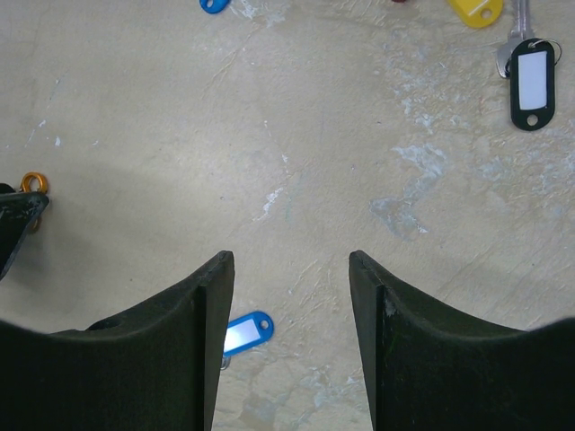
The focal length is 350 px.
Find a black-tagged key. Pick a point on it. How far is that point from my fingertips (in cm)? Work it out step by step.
Where the fingertips would meet: pixel (290, 257), depth ≈ 15.0 cm
Black-tagged key: pixel (532, 63), depth ≈ 19.1 cm
Ahead = object depth - fingertip depth = 19.1 - 15.0 = 4.1 cm
Right of the fingertips ≈ 13.2 cm
Down from the fingertips ≈ -10.2 cm
Straight-line distance = sqrt(ahead^2 + right^2 + down^2) = sqrt(4.1^2 + 13.2^2 + (-10.2)^2) = 17.2 cm
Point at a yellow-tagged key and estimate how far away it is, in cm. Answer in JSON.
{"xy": [478, 13], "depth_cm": 20.1}
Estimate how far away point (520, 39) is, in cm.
19.8
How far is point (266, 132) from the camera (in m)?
0.239
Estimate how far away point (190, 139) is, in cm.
25.4
